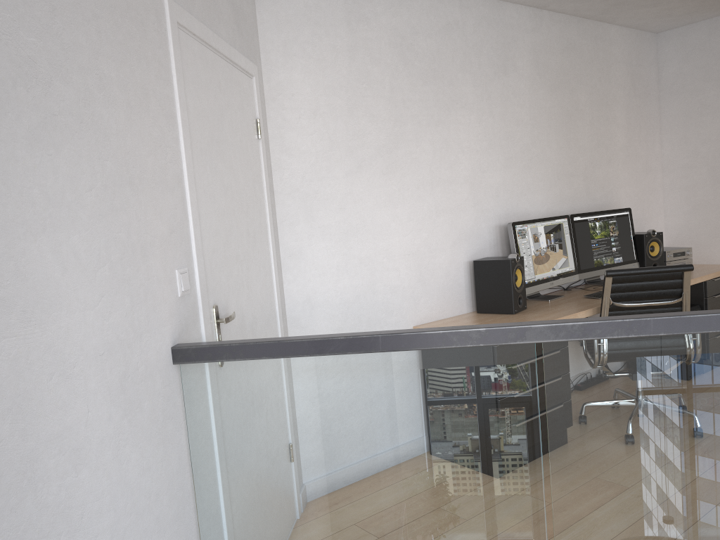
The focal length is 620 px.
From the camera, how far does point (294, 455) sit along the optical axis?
1764 mm

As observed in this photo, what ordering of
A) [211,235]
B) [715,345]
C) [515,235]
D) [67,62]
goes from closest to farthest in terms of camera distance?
[67,62], [715,345], [211,235], [515,235]

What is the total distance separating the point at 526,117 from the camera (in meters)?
4.19

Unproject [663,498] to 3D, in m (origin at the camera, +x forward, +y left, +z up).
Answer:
(1.65, -0.80, -0.61)

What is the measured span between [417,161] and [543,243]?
3.62ft

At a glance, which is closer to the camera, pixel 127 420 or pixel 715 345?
pixel 127 420

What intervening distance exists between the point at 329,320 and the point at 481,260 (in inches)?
42.8

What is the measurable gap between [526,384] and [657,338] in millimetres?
352

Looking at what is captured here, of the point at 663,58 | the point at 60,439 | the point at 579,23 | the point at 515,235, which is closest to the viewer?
the point at 60,439

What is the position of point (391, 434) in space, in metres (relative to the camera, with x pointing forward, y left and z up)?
(1.72, -0.09, -0.45)

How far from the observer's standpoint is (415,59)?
3.56 m

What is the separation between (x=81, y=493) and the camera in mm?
1282

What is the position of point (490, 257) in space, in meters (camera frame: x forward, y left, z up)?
(3.89, -0.81, 0.08)

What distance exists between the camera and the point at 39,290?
120 centimetres

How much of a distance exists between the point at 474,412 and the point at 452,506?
10.9 inches

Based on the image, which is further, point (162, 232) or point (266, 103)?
point (266, 103)

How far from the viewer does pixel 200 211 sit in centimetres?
204

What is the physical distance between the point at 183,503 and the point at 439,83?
278 cm

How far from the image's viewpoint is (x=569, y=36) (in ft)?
14.7

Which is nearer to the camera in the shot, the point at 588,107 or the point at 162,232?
the point at 162,232

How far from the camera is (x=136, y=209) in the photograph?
161 cm

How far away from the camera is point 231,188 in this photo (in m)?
2.38

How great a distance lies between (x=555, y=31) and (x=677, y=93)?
1509mm
